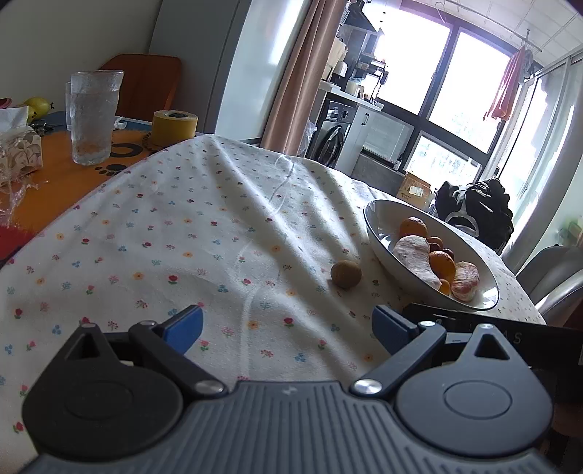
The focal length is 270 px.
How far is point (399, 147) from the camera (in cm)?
257.9
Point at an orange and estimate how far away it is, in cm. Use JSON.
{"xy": [442, 264], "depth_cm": 26.7}
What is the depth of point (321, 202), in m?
0.373
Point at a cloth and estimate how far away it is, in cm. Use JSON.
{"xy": [241, 231], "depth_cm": 26.0}
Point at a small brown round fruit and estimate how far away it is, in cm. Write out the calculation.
Position in the image: (347, 274)
Edge pixels: (332, 266), (359, 281)
Apparent size = √((359 − 332)² + (281 − 266)²) = 31 px
Real size ≈ 2.8 cm
Depth = focal length × real size / apparent size = 270 × 2.8 / 31 = 24.4 cm
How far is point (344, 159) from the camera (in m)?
2.342
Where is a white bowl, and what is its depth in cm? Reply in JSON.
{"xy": [383, 216], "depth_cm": 34.3}
